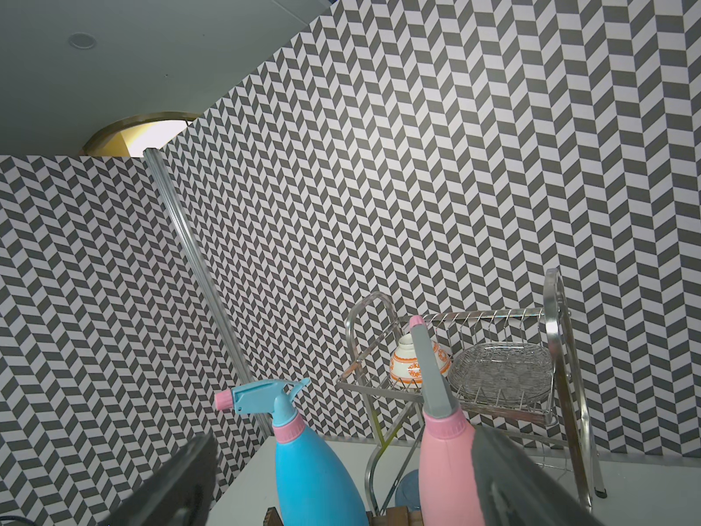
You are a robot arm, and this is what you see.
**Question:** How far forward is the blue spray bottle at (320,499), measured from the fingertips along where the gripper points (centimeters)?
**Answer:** 9.8

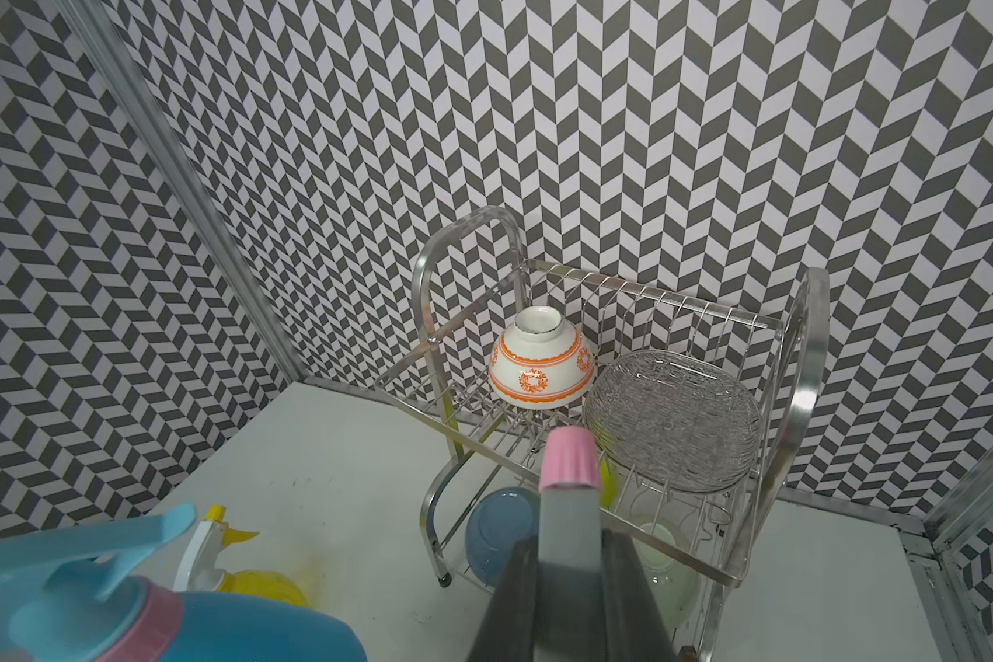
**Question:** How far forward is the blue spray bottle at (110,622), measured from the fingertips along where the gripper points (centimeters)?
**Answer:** 0.8

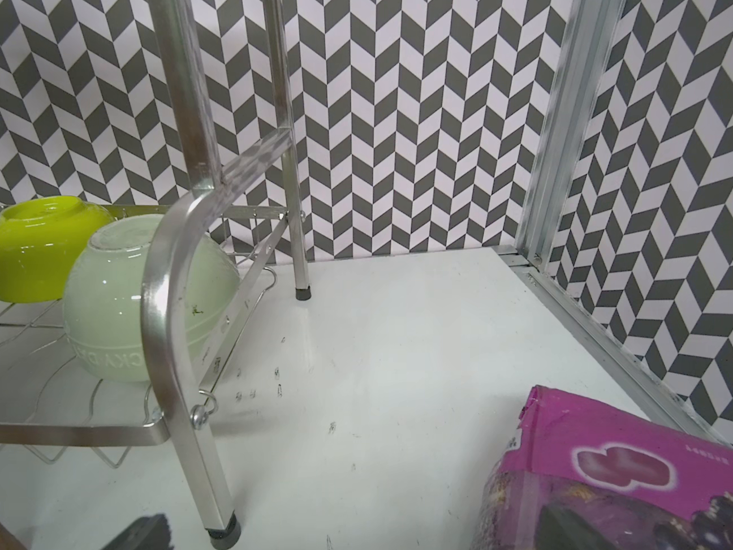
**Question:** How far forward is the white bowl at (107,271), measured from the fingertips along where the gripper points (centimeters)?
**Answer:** 13.1

